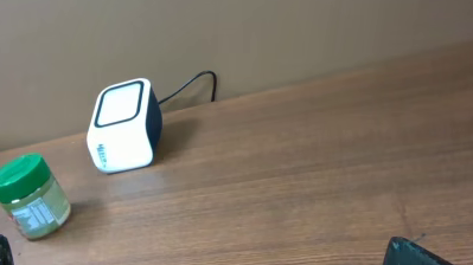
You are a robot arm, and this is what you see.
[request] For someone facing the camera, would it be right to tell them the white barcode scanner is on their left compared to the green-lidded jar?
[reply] Yes.
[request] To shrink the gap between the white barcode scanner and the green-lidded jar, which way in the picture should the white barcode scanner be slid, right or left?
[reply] Left.
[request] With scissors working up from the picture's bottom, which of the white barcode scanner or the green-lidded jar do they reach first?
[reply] The green-lidded jar.
